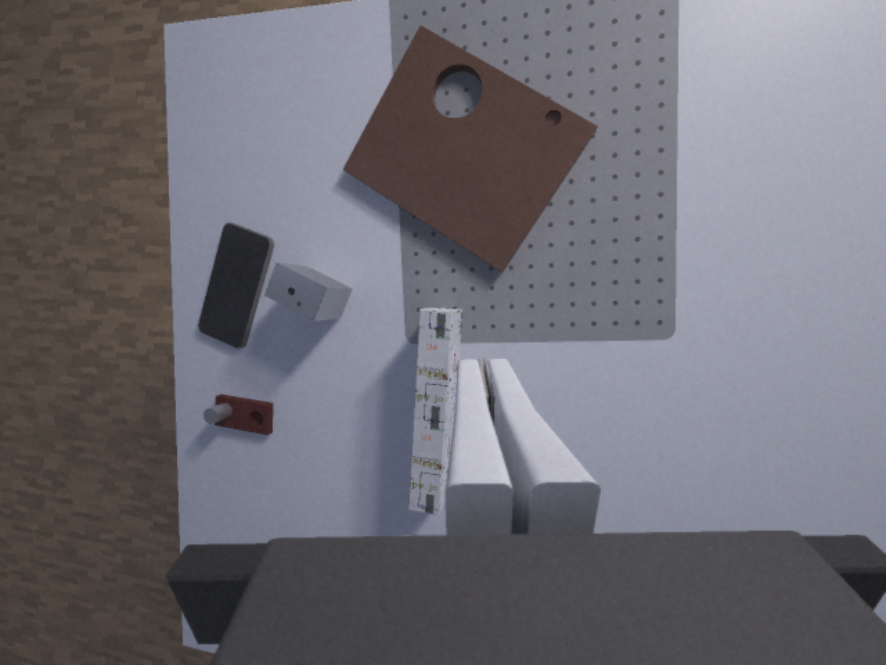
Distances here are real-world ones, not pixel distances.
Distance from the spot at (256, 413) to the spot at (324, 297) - 8.0 in
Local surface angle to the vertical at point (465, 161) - 90°
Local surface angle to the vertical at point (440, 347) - 90°
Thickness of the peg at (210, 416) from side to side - 0.8 in
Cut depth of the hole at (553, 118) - 0.2 in
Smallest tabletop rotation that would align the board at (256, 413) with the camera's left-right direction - 5°
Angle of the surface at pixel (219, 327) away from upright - 90°
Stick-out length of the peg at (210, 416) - 1.0 in
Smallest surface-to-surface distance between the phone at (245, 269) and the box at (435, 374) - 8.2 in
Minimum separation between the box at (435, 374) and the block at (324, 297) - 3.9 in
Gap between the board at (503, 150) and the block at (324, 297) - 4.2 in
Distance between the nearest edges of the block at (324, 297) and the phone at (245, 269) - 1.8 in
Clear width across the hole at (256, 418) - 0.8 in
